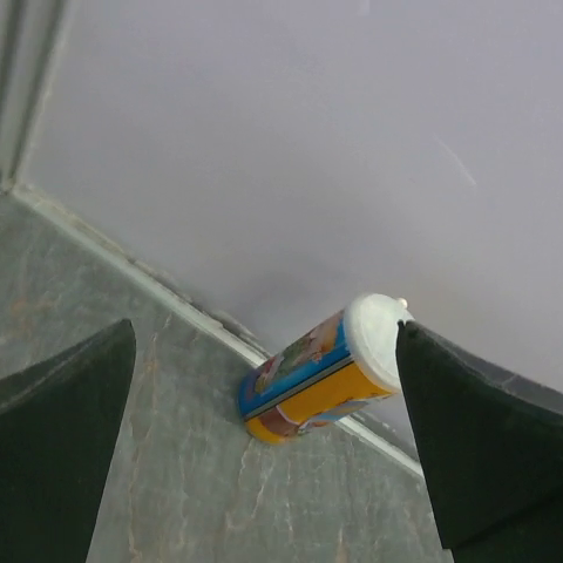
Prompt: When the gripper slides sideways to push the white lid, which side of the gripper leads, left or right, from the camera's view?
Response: Right.

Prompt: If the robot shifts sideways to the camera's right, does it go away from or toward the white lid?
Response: Toward.

